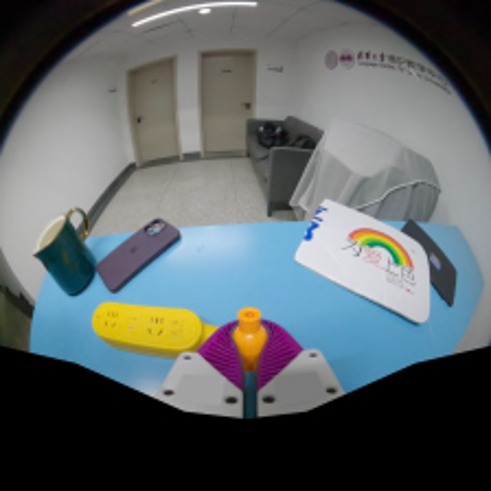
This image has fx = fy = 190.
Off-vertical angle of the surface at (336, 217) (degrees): 88
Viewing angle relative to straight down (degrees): 45
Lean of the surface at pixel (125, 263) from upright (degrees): 89
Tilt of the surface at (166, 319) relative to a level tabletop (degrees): 3
